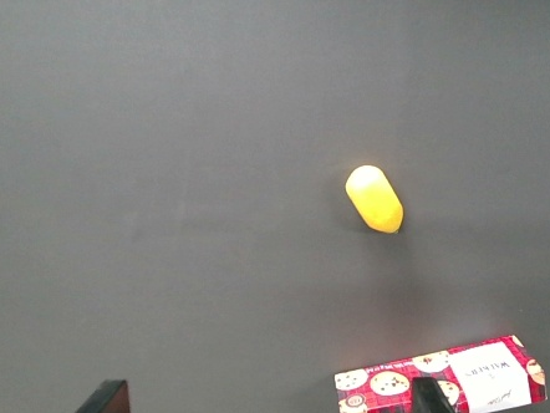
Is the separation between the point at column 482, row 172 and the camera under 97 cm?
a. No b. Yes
b. Yes
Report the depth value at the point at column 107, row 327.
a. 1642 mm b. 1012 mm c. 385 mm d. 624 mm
d. 624 mm
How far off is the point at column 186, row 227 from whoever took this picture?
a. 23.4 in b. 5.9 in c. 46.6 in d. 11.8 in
a. 23.4 in
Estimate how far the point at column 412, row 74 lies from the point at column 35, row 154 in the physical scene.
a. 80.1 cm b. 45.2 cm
b. 45.2 cm
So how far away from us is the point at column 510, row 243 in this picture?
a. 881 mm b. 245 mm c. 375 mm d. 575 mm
d. 575 mm
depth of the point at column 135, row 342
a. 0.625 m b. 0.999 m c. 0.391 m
a. 0.625 m
